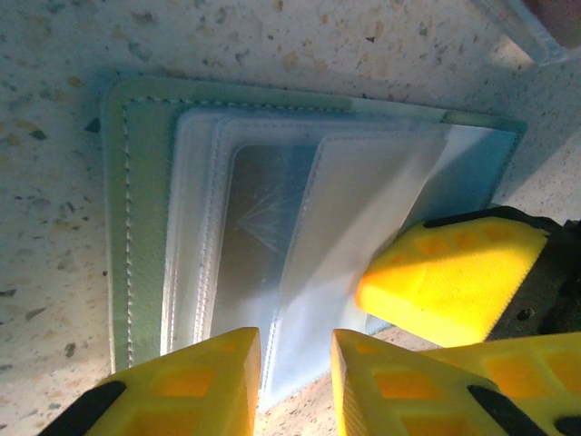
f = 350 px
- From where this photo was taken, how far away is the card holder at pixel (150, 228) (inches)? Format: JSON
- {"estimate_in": 3.0}
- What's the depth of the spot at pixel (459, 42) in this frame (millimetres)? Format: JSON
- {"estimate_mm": 109}
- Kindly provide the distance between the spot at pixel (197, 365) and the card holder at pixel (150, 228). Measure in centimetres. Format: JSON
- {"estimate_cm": 3.0}
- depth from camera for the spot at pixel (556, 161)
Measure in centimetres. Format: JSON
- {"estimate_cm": 20.6}
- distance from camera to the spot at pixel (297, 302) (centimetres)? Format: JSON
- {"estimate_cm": 11.1}
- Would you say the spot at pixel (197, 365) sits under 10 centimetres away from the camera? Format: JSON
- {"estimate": true}
